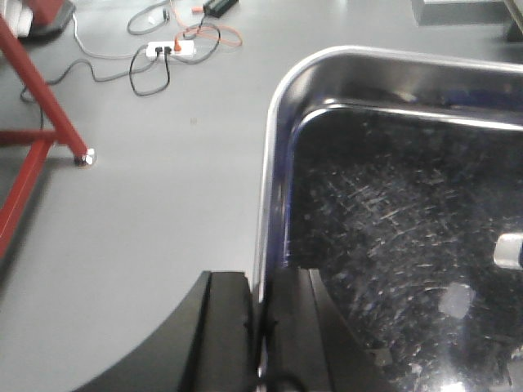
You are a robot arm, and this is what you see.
**Question:** Of the two, pixel (481,337) and the grey floor at (164,212), which one is farther back?
**Answer:** the grey floor at (164,212)

**Question:** Find the distance between the silver tray at (392,246) and the camera. Roughly is fine.
**Answer:** ~0.2 m

**Question:** Determine the additional camera distance of pixel (358,331) over pixel (269,365). Roughly is fine.
**Answer:** ~0.1 m

**Question:** Which of these two is further from the camera: pixel (202,66), pixel (171,128)?
**Answer:** pixel (202,66)

**Question:** Work out how far pixel (185,148) is from the camera's viewpoint. Roughly is fine.
**Answer:** ~1.5 m

**Question:** Let me know the depth of pixel (23,235). Roughly is fine.
**Answer:** ~1.4 m

**Question:** Taking depth into account, what's the distance between the grey floor at (164,212) and pixel (23,235)? Roughly is fine.
**Answer:** ~0.5 m

